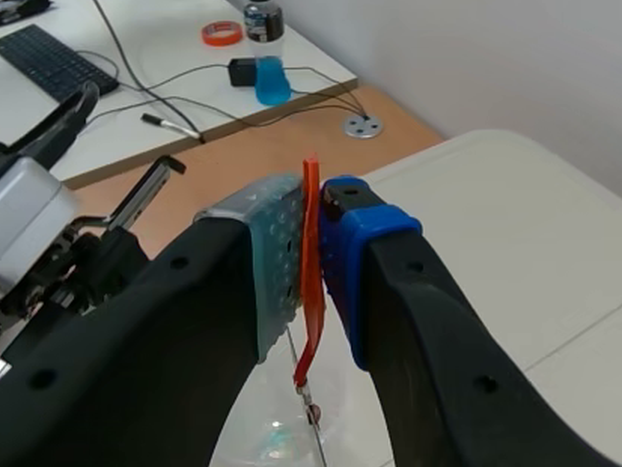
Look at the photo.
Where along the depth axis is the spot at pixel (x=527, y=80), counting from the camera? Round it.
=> around 80 cm
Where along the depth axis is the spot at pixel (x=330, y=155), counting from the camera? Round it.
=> around 102 cm
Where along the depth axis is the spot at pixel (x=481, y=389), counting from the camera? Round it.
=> around 6 cm
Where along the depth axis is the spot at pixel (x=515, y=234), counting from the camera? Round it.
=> around 56 cm
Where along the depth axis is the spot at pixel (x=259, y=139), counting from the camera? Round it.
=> around 107 cm
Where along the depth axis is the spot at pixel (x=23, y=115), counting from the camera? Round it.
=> around 117 cm
